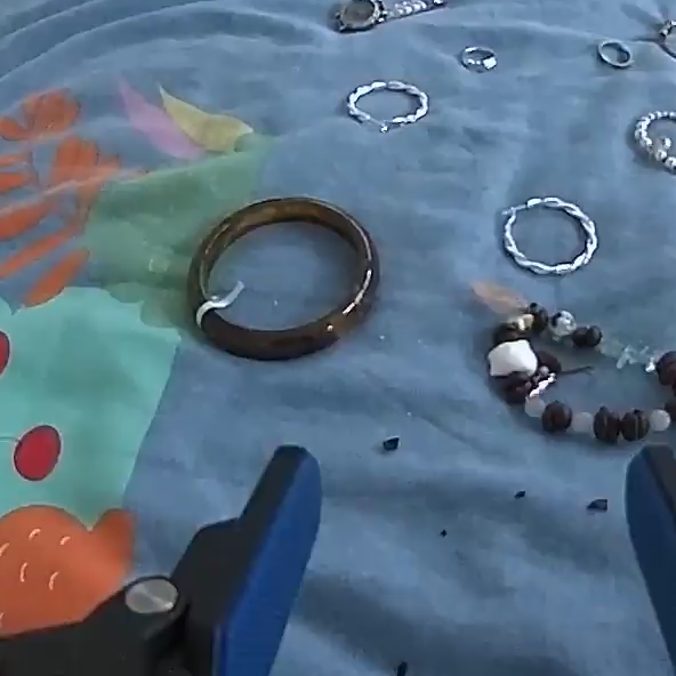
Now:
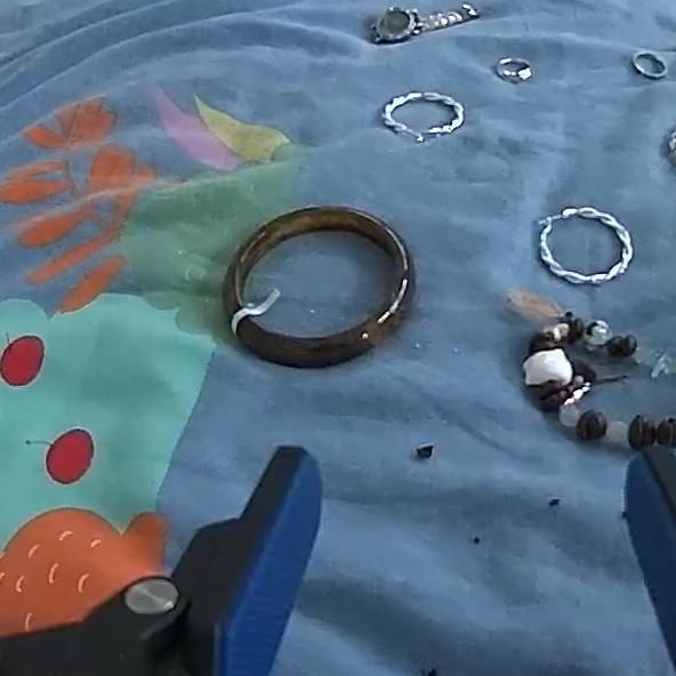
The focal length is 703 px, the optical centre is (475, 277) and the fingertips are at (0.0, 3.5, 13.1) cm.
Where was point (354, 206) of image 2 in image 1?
[317, 196]
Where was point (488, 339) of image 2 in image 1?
[452, 331]
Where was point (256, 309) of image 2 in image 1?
[220, 302]
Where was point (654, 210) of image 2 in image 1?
[619, 201]
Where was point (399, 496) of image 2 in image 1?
[365, 489]
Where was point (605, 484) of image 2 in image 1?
[573, 476]
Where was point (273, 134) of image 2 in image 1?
[236, 123]
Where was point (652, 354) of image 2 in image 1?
[617, 345]
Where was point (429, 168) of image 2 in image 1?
[394, 158]
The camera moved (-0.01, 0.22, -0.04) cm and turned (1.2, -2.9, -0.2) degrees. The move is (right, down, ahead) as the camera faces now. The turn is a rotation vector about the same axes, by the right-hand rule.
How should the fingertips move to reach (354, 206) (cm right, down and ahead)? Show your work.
Match in image 1: (317, 196)
Lens distortion: small
With the camera's turn undone = (317, 196) rotated by (-1.2, 2.9, 0.2) degrees = (355, 211)
Disparity in y = 211 - 206 = 5 px, too small to triangulate
Estimated depth: about 30.3 cm
Right of the camera = (x - centre x) * depth / focal length = (354 - 475) * 30.3 / 703 = -5.2 cm
Down from the camera = (y - centre y) * depth / focal length = (206 - 277) * 30.3 / 703 = -3.1 cm
Offset = (right, down, depth) - fingertips = (-5.2, -3.1, 30.3) - (0.0, 3.5, 13.1) = (-5.2, -6.6, 17.2) cm
Would closing now pinch that exact spot? no
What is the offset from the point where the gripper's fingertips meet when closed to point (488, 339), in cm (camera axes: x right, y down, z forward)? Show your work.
Match in image 1: (452, 331)
Lens distortion: small
With the camera's turn undone = (452, 331) rotated by (-1.2, 2.9, 0.2) degrees = (487, 346)
Disparity in y = 346 - 339 = 7 px, too small to triangulate
Estimated depth: about 26.2 cm
Right of the camera = (x - centre x) * depth / focal length = (488 - 475) * 26.2 / 703 = 0.5 cm
Down from the camera = (y - centre y) * depth / focal length = (339 - 277) * 26.2 / 703 = 2.3 cm
Offset = (right, down, depth) - fingertips = (0.5, 2.3, 26.2) - (0.0, 3.5, 13.1) = (0.5, -1.2, 13.1) cm
Would closing now pinch that exact spot? no
